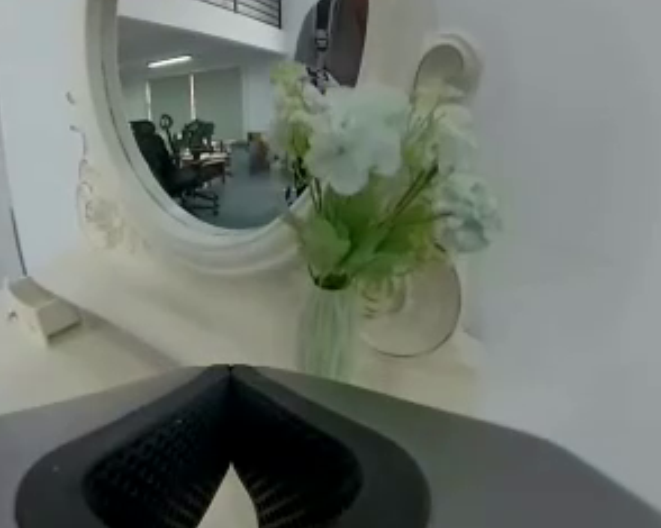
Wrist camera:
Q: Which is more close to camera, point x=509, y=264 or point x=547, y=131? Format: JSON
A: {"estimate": "point x=547, y=131"}
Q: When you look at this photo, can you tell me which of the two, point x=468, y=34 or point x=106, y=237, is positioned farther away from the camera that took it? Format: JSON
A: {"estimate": "point x=106, y=237"}
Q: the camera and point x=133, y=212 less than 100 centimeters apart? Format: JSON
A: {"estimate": true}
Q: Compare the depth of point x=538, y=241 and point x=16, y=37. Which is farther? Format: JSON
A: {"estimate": "point x=16, y=37"}
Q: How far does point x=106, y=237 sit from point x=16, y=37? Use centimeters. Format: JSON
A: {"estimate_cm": 65.3}
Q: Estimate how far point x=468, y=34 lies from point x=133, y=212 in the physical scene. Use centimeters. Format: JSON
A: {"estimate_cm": 50.2}
